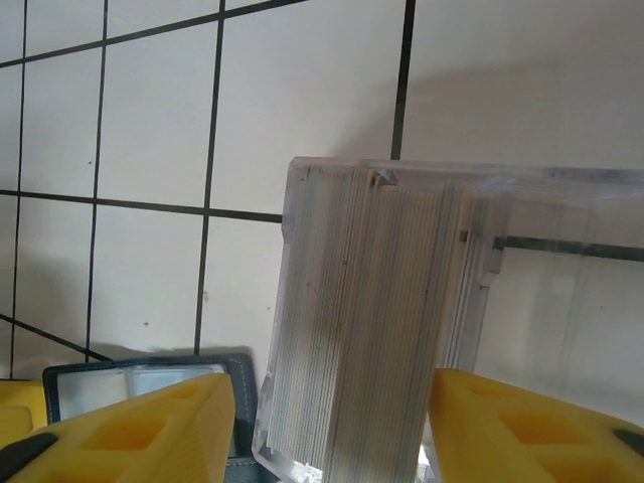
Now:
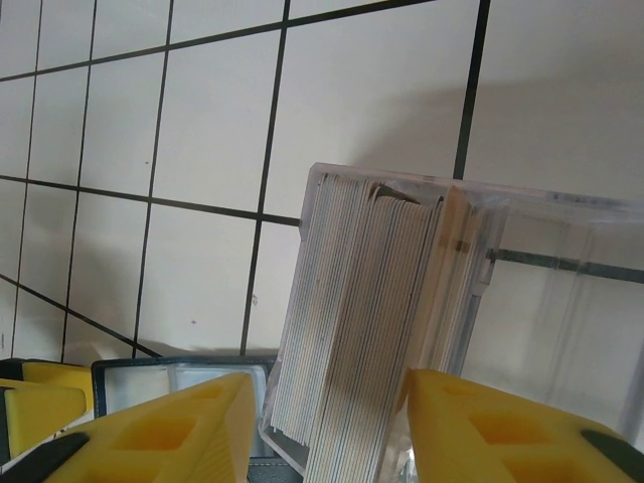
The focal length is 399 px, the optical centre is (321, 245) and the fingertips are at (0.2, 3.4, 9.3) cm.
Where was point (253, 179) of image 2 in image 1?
[197, 175]
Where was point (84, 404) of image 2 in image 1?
[30, 421]
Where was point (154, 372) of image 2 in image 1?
[110, 376]
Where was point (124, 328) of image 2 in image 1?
[75, 336]
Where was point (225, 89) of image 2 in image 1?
[166, 83]
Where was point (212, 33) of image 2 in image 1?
[150, 26]
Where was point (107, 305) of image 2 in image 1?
[56, 316]
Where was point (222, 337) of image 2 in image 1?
[177, 337]
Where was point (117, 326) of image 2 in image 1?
[68, 335]
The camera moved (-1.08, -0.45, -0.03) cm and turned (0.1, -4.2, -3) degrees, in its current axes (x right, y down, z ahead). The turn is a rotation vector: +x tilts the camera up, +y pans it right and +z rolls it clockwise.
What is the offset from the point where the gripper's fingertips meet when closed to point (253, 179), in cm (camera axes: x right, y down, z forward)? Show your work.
In image 1: (197, 175)
Lens distortion: small
Without the rotation = (197, 175) rotated by (-0.1, 4.2, 3) degrees = (232, 172)
Parallax in x = 232 - 253 = -21 px
Pixels from centre = 232 - 321 = -89 px
Depth = (focal length × move right - pixels from centre × move ahead) / parallax = (399 × (-1.08) - (-89) × (-0.03)) / (-21) = (-430.92 - 2.67) / (-21) = -433.59 / (-21) = 20.6 cm
Right of the camera = (x - centre x) × depth / focal length = (253 - 321) × 20.6 / 399 = -3.5 cm
Down from the camera = (y - centre y) × depth / focal length = (179 - 245) × 20.6 / 399 = -3.4 cm
Offset = (right, down, depth) - fingertips = (-3.5, -3.4, 20.6) - (0.2, 3.4, 9.3) = (-3.7, -6.8, 11.3) cm
If I closed now, would that point be between the fingertips? no
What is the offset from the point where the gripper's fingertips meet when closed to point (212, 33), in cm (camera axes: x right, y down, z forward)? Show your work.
In image 1: (150, 26)
Lens distortion: small, but the parallax is too slight for a reliable depth
Depth by eye ≈ 23.3 cm
Right of the camera = (x - centre x) × depth / focal length = (212 - 321) × 23.3 / 399 = -6.4 cm
Down from the camera = (y - centre y) × depth / focal length = (33 - 245) × 23.3 / 399 = -12.4 cm
Offset = (right, down, depth) - fingertips = (-6.4, -12.4, 23.3) - (0.2, 3.4, 9.3) = (-6.6, -15.8, 14.0) cm
If I closed now, would that point be between the fingertips? no
